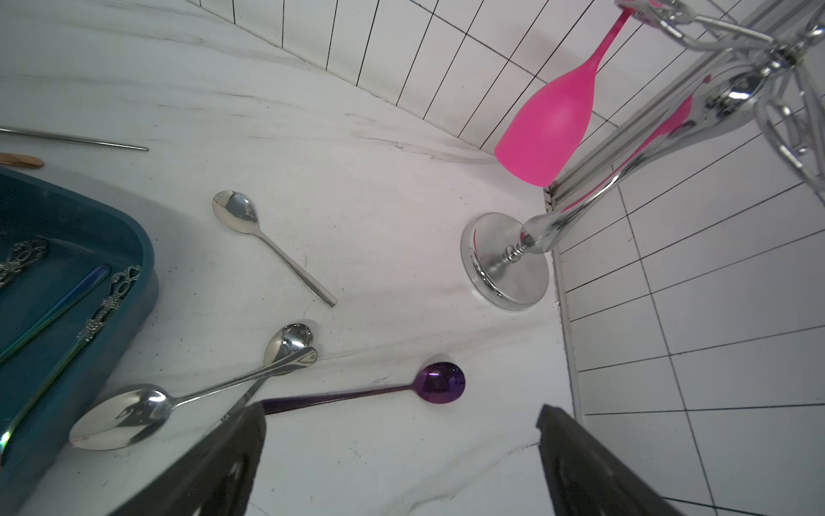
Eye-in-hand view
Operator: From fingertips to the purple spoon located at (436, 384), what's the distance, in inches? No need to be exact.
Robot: From the fingertips, the distance to the purple spoon located at (436, 384) comes to 9 in.
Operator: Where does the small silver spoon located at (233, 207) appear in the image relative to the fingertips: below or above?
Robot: The small silver spoon located at (233, 207) appears above the fingertips in the image.
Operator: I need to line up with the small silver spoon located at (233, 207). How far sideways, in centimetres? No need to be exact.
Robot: With respect to the gripper tips, the lateral displacement of the small silver spoon located at (233, 207) is 18 cm left.
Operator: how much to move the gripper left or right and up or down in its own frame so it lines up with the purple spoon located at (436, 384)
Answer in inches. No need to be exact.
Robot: The alignment correction needed for the purple spoon located at (436, 384) in gripper coordinates is 1 in right and 6 in down.
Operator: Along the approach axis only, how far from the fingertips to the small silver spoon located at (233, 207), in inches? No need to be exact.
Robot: Along the tool axis, the small silver spoon located at (233, 207) sits beyond the tool tip by 9 in.
